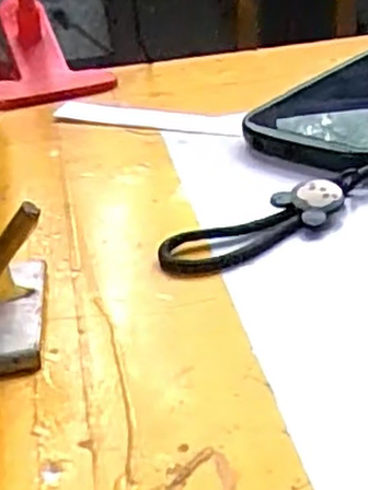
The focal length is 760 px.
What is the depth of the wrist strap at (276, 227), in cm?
29.0
